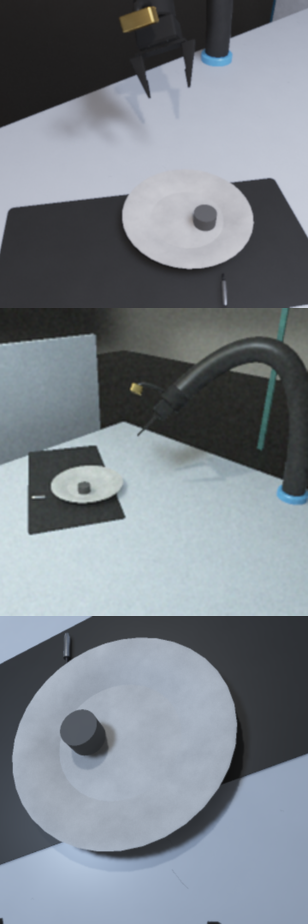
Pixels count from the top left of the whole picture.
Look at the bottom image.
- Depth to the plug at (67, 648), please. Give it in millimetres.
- roughly 365 millimetres
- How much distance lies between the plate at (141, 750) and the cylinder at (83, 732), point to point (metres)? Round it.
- roughly 0.06 metres
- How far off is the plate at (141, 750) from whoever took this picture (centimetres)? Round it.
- roughly 30 centimetres
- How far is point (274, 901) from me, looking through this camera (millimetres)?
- roughly 243 millimetres
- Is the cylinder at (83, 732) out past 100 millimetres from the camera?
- yes
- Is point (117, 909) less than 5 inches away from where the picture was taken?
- no
